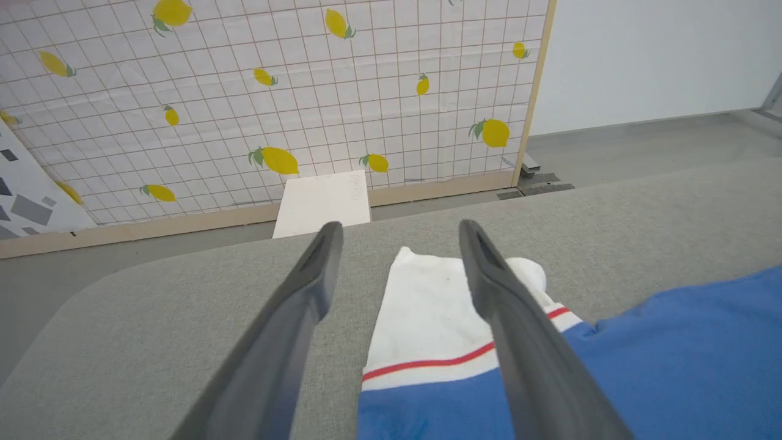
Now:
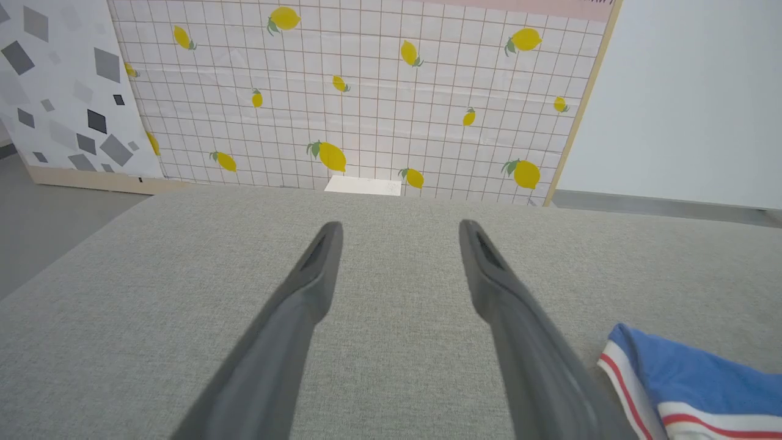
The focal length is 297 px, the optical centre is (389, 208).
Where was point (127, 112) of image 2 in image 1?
[25, 166]
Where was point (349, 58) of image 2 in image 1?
[266, 44]
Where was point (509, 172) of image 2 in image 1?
[477, 135]
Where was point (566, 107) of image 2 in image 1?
[526, 52]
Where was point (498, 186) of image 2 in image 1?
[468, 152]
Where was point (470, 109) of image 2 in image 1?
[422, 75]
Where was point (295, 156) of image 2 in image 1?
[238, 170]
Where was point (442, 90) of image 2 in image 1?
[386, 59]
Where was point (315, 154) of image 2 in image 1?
[260, 162]
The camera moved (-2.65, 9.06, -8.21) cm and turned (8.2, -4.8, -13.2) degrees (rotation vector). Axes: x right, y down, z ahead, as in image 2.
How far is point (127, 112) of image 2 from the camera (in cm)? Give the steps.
In image 1: (25, 166)
Lens distortion: too large to triangulate
Depth: about 86.2 cm
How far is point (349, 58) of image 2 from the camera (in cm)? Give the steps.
In image 1: (266, 44)
Lens distortion: small
Without the rotation = (266, 44) rotated by (-8.2, 4.8, 13.2) degrees = (333, 80)
Disparity in y = 80 - 58 = 22 px
Pixels from centre = 80 - 208 = -128 px
Depth = (focal length * move down - pixels from centre * move ahead) / disparity = (297 * 9.06 - (-128) * (-8.21)) / 22 = (2690.82 - 1050.88) / 22 = 1639.94 / 22 = 74.5 cm
